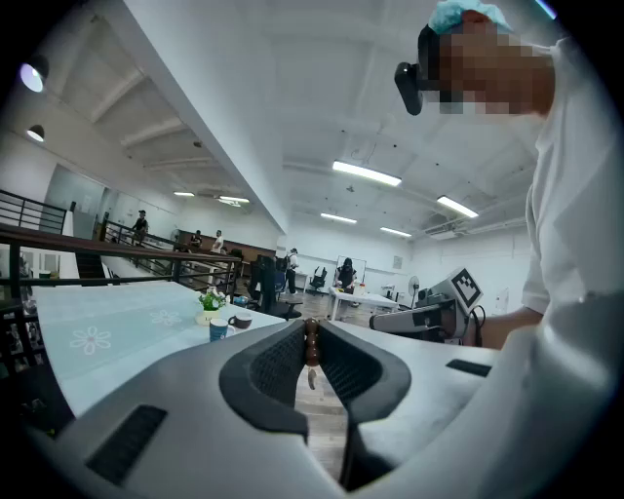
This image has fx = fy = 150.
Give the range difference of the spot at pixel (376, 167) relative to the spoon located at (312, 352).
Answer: 9.7 feet
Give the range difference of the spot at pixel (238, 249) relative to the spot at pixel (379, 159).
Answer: 9.2 feet
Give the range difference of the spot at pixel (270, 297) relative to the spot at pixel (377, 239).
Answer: -13.7 feet
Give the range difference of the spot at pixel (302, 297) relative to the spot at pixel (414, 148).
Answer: 9.0 feet
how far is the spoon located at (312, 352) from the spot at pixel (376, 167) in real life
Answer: 12.8 feet
